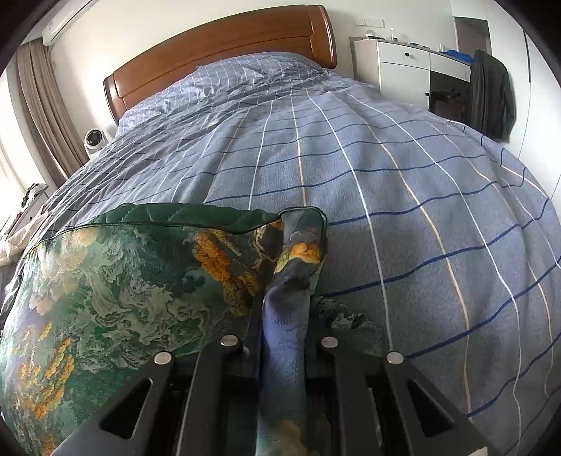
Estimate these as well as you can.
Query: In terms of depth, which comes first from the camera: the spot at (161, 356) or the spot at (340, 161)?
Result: the spot at (161, 356)
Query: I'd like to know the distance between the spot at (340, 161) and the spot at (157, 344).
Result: 216 mm
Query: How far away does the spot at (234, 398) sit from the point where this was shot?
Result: 63 mm
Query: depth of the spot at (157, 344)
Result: 99 mm
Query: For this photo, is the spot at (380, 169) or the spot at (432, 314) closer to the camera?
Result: the spot at (432, 314)
